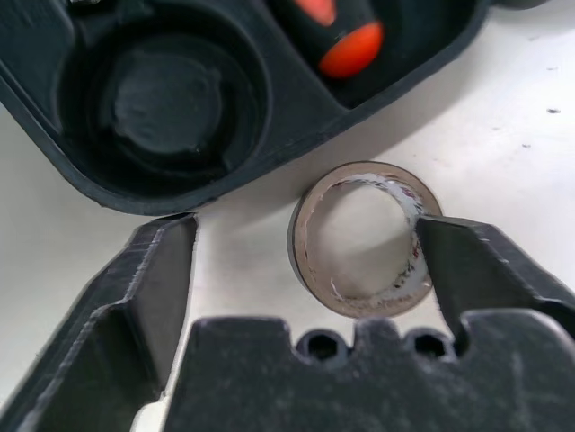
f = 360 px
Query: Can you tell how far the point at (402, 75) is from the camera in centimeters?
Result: roughly 10 cm
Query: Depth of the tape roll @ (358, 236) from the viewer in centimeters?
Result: roughly 12 cm
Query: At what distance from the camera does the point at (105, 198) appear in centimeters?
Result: roughly 9 cm
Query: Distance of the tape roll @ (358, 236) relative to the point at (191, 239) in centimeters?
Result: roughly 6 cm
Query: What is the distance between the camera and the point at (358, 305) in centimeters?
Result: roughly 11 cm
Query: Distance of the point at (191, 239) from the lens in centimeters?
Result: roughly 9 cm
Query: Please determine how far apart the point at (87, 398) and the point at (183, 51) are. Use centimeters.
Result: roughly 8 cm
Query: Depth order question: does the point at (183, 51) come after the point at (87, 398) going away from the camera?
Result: yes
